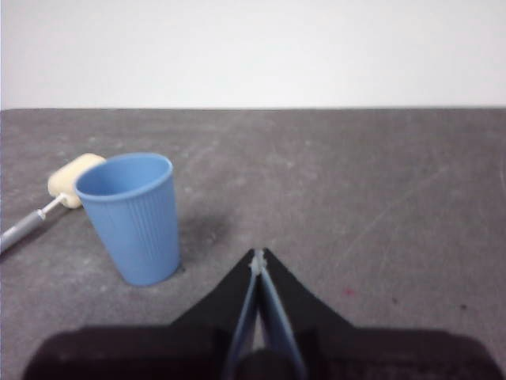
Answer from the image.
the cup width: 2.6 in.
